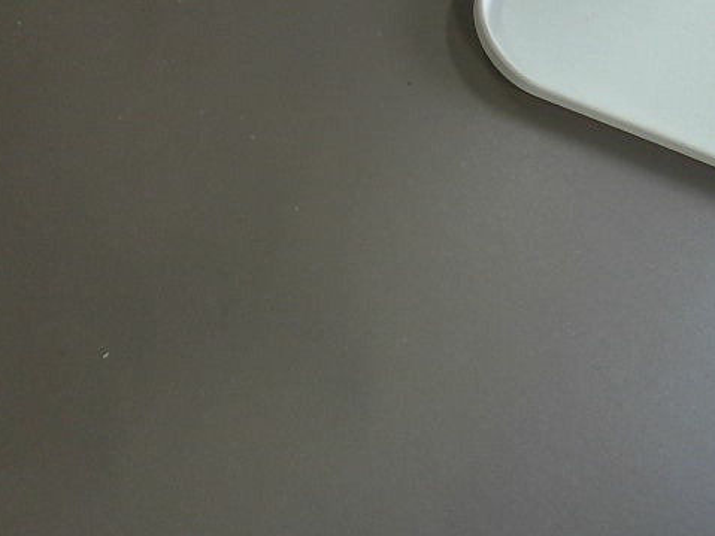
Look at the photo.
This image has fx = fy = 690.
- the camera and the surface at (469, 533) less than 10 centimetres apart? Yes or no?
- no
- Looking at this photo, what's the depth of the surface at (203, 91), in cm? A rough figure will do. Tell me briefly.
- The distance between the lens and the surface at (203, 91) is 25 centimetres.
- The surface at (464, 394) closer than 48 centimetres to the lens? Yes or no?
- yes
